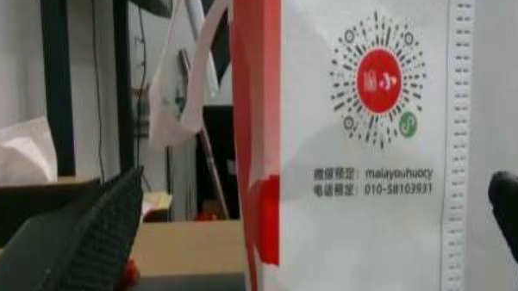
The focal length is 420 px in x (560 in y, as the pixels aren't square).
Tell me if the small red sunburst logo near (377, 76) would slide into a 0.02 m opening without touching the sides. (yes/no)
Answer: No.
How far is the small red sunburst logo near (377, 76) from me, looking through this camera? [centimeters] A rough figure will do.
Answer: About 18 cm.
